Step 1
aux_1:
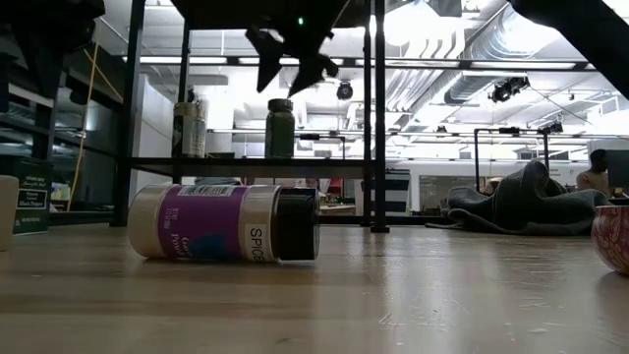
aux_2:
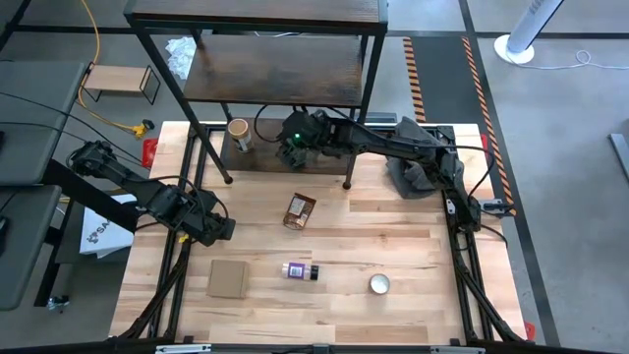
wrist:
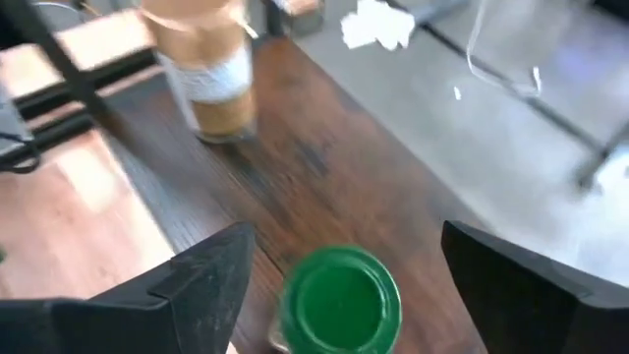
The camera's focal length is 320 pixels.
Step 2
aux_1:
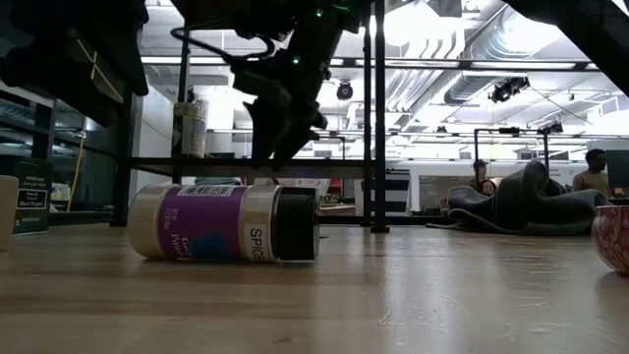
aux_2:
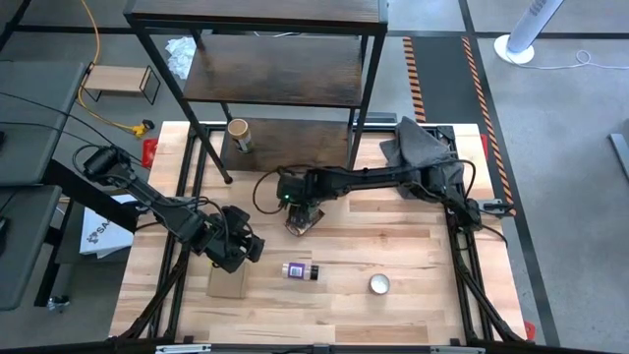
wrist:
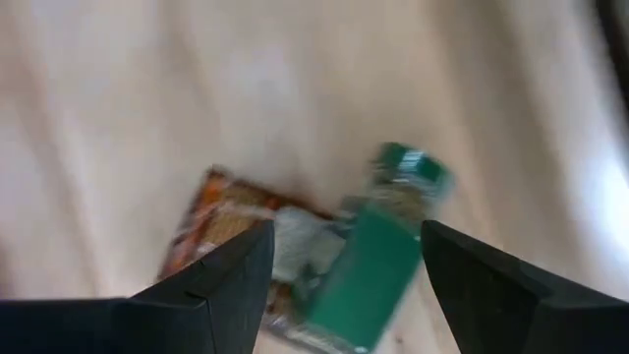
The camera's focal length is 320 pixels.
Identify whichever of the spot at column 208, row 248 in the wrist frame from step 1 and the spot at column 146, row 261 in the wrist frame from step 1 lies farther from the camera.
the spot at column 146, row 261 in the wrist frame from step 1
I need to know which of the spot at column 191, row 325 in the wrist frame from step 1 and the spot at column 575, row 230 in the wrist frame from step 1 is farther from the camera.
the spot at column 575, row 230 in the wrist frame from step 1
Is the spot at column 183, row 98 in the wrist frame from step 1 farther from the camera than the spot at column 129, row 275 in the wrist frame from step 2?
yes
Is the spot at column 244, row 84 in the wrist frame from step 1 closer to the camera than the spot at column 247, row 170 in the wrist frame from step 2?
no
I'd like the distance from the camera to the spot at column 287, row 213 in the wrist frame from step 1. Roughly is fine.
24 cm
